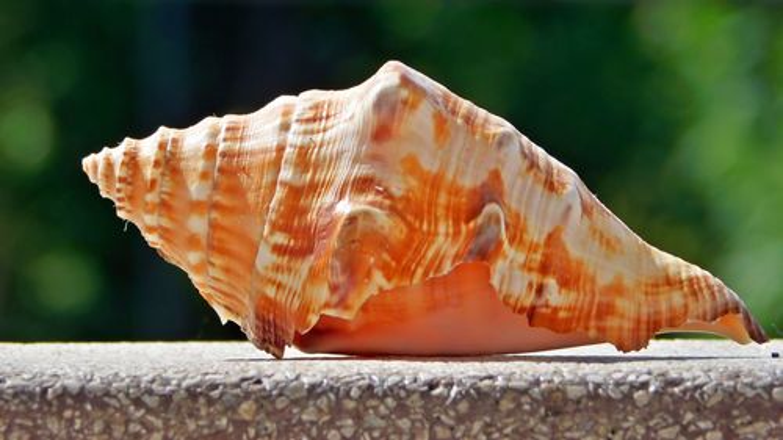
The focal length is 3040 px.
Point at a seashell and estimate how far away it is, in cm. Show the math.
Pixel: (403, 230)
Edge pixels: (83, 165), (760, 329)
Size in pixels = sqrt((760 - 83)**2 + (329 - 165)**2) = 697 px
Real size ~ 14.5 cm
Depth = focal length * real size / size in pixels = 3040 * 14.5 / 697 = 63.2 cm
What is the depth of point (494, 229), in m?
0.622
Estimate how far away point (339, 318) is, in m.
0.639
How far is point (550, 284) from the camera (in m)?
0.626
